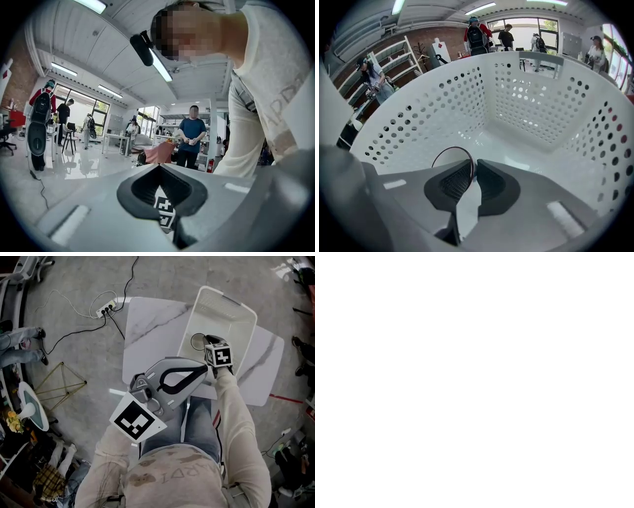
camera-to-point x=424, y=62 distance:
1.83 metres.
